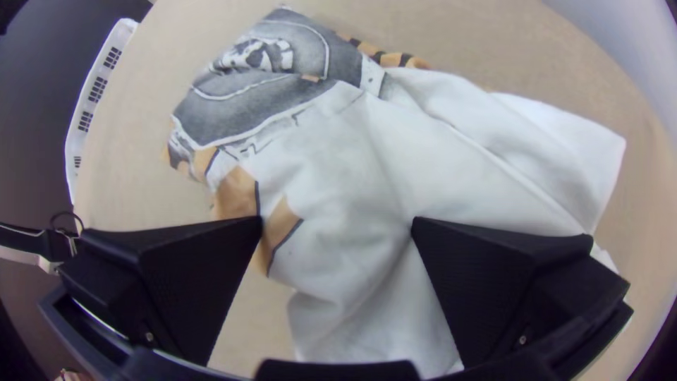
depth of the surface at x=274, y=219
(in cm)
I'd estimate 9.5 cm.

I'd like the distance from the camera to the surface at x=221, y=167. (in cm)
About 9.9 cm.

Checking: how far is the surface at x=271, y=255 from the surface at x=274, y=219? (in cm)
I'd say 1.6 cm.

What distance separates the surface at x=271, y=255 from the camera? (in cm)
About 9.4 cm.

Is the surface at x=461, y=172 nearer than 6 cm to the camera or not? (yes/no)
No.

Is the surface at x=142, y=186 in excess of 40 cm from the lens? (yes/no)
No.

